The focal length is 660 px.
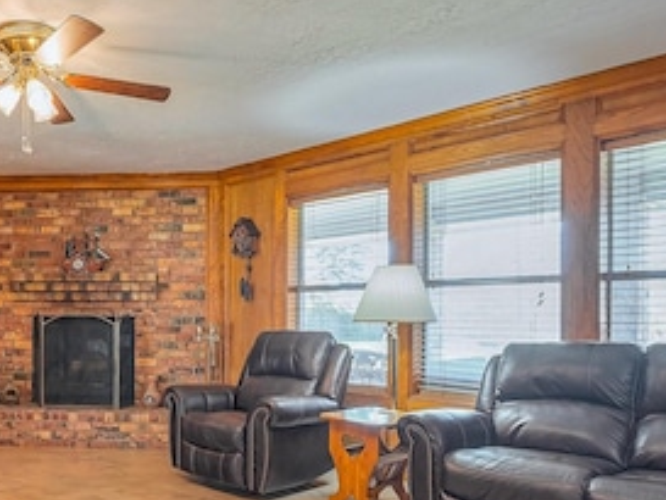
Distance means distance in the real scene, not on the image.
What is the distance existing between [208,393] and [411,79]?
90.6 inches

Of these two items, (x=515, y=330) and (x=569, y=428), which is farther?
(x=515, y=330)

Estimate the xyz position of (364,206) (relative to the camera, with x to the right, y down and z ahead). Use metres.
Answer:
(0.16, -0.31, 5.14)

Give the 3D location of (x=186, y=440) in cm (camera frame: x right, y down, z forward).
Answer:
(-97, 125, 416)

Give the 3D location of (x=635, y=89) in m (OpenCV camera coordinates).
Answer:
(1.47, -0.81, 4.09)

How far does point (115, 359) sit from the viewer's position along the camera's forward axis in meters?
5.48

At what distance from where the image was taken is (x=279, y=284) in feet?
17.8

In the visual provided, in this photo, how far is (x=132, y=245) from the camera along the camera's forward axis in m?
5.68

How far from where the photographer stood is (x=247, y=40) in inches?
126

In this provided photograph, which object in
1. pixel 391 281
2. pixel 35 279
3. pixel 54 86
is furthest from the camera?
pixel 35 279

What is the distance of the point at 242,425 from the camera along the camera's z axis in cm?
397

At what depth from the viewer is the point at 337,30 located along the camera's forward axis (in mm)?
3217

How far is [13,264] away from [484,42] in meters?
4.17

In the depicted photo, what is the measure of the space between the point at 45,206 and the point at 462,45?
12.5 ft

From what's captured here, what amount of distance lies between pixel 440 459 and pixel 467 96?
7.13ft

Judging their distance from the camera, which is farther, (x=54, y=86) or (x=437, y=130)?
(x=437, y=130)

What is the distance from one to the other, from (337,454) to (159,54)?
7.87ft

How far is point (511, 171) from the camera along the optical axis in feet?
14.9

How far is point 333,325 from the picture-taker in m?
5.23

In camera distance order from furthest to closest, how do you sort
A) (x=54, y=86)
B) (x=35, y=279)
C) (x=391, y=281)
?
(x=35, y=279), (x=391, y=281), (x=54, y=86)

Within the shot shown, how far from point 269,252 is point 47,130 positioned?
2050 millimetres

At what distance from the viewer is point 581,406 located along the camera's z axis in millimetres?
3555

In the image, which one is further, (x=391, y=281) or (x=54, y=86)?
(x=391, y=281)
